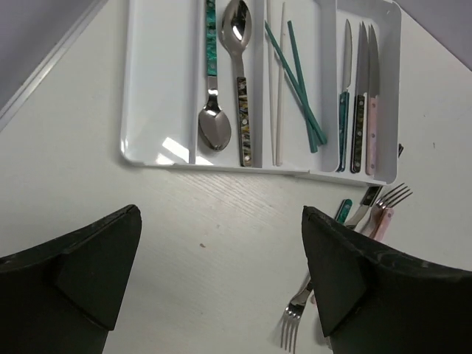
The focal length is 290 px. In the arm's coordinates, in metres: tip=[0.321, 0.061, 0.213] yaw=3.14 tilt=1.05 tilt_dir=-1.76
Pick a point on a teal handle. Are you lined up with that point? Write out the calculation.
Teal handle: pixel (212, 66)
Going straight down, the gripper lands at: (173, 215)
Offset right in the image ≈ 0.039 m
Offset up in the image ≈ 0.185 m
Image right, in the arm's axes = (cos(yaw), sin(yaw)) = (cos(3.14), sin(3.14)) = (-1.000, 0.002)
Image up, in the arm's axes = (-sin(yaw), cos(yaw)) = (-0.002, -1.000)
Move = offset right × image right + offset up × image up = 0.039 × (-1.000, 0.002) + 0.185 × (-0.002, -1.000) = (-0.039, -0.185) m
Target = tip + move = (0.321, 0.061) + (-0.039, -0.185) = (0.282, -0.124) m
Distance to move = √((-0.039)² + (-0.185)²) = 0.189 m
Lined up (within 0.02 m)? 0.189 ≥ 0.02, so no
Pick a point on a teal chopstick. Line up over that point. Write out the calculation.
Teal chopstick: pixel (313, 123)
Going straight down, the gripper lands at: (173, 215)
Offset right in the image ≈ 0.180 m
Offset up in the image ≈ 0.124 m
Image right, in the arm's axes = (cos(yaw), sin(yaw)) = (cos(3.14), sin(3.14)) = (-1.000, 0.002)
Image up, in the arm's axes = (-sin(yaw), cos(yaw)) = (-0.002, -1.000)
Move = offset right × image right + offset up × image up = 0.180 × (-1.000, 0.002) + 0.124 × (-0.002, -1.000) = (-0.180, -0.124) m
Target = tip + move = (0.321, 0.061) + (-0.180, -0.124) = (0.141, -0.063) m
Distance to move = √((-0.180)² + (-0.124)²) = 0.219 m
Lined up to begin with (within 0.02 m)? 0.219 ≥ 0.02, so no
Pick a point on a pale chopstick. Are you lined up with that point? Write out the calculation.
Pale chopstick: pixel (279, 144)
Going straight down, the gripper lands at: (173, 215)
Offset right in the image ≈ 0.132 m
Offset up in the image ≈ 0.094 m
Image right, in the arm's axes = (cos(yaw), sin(yaw)) = (cos(3.14), sin(3.14)) = (-1.000, 0.002)
Image up, in the arm's axes = (-sin(yaw), cos(yaw)) = (-0.002, -1.000)
Move = offset right × image right + offset up × image up = 0.132 × (-1.000, 0.002) + 0.094 × (-0.002, -1.000) = (-0.132, -0.094) m
Target = tip + move = (0.321, 0.061) + (-0.132, -0.094) = (0.189, -0.033) m
Distance to move = √((-0.132)² + (-0.094)²) = 0.162 m
Lined up (within 0.02 m)? 0.162 ≥ 0.02, so no
